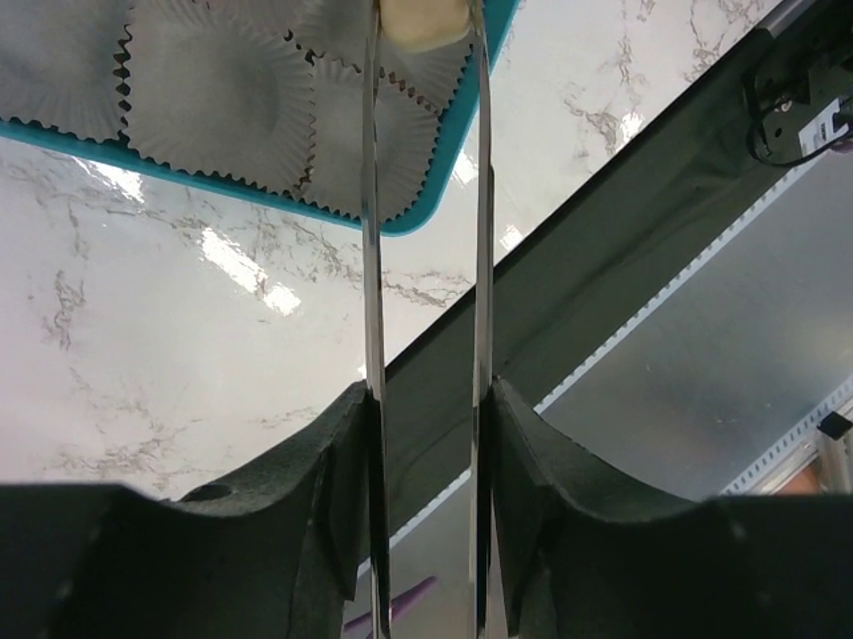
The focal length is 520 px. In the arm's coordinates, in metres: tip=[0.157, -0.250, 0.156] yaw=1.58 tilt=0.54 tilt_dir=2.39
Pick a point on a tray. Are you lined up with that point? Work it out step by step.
Tray: at (457, 119)
Spot straight below the gripper: (320, 231)
Offset right in the image ≈ 0.056 m
Offset up in the image ≈ 0.057 m
Image right, in the arm's axes = (cos(yaw), sin(yaw)) = (cos(1.58), sin(1.58)) = (-0.009, 1.000)
Image up, in the arm's axes = (-sin(yaw), cos(yaw)) = (-1.000, -0.009)
Move = offset right × image right + offset up × image up = 0.056 × (-0.009, 1.000) + 0.057 × (-1.000, -0.009) = (-0.058, 0.055) m
Goal = tip + move = (0.157, -0.250) + (-0.058, 0.055) = (0.099, -0.195) m
Distance to move = √((-0.058)² + 0.055²) = 0.080 m
Lined up (within 0.02 m)? 0.080 ≥ 0.02, so no
